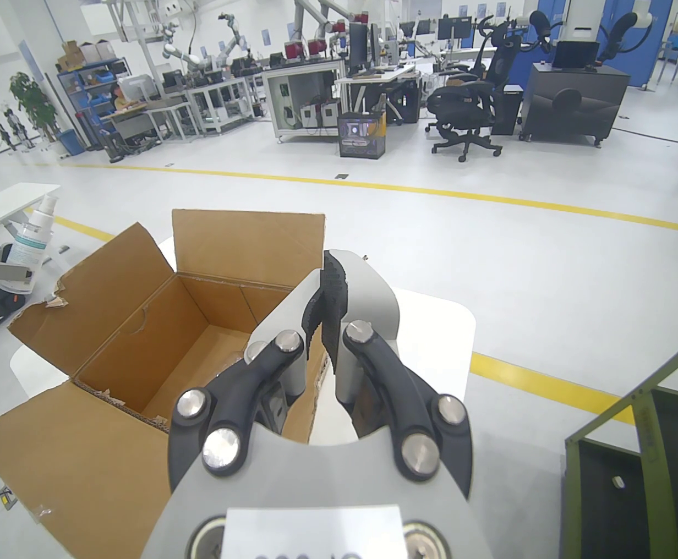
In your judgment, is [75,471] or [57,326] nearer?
[75,471]

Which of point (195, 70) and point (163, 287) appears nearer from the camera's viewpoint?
point (163, 287)

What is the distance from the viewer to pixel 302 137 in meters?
3.626

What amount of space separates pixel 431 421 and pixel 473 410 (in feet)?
3.667

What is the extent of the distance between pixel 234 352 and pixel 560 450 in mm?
1095

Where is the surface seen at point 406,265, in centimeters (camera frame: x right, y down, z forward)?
(38.3, -8.0, 156.9)

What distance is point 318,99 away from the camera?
3.198 meters

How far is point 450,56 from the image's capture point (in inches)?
154.17

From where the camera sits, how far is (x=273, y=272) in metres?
0.425

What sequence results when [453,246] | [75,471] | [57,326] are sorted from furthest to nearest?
1. [453,246]
2. [57,326]
3. [75,471]

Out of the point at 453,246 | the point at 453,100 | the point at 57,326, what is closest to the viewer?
the point at 57,326

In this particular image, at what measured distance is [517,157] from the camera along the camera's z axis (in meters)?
2.517

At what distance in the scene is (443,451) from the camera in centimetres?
6.2

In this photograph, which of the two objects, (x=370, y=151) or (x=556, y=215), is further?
(x=370, y=151)

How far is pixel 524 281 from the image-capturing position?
1.392 meters

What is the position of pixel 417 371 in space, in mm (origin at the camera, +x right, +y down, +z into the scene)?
(134, 162, 469)

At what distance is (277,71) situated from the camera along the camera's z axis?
303.7cm

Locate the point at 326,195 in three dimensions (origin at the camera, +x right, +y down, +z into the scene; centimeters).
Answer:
(-13.5, -74.1, 230.1)

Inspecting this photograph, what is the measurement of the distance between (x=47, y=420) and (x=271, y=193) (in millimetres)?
2390

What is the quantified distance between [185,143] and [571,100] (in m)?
5.230

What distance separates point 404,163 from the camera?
2.632 m

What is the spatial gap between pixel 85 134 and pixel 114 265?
20.574 feet

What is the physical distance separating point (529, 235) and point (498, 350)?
3.081 feet
